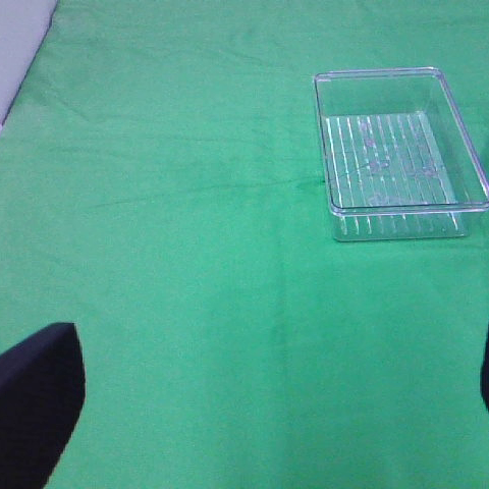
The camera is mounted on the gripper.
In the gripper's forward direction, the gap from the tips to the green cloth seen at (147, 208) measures 34.7cm.
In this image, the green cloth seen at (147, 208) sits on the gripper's left.
